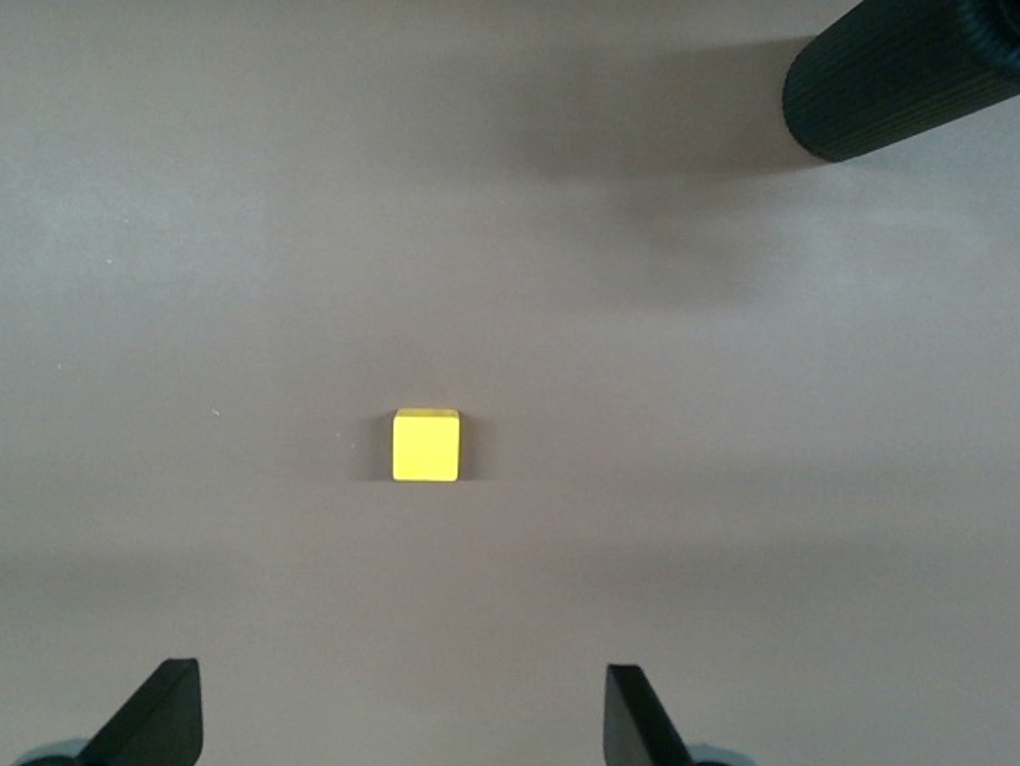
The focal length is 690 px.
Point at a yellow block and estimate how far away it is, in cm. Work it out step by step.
Pixel: (426, 446)
Opposite edges: (427, 408), (427, 481)
Apparent size = 481 − 408 = 73 px
Actual size ≈ 5.5 cm
Distance = focal length × actual size ÷ apparent size = 690 × 5.5 ÷ 73 = 52.0 cm
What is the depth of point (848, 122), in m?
0.46
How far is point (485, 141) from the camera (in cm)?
53.1
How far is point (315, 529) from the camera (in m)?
0.58
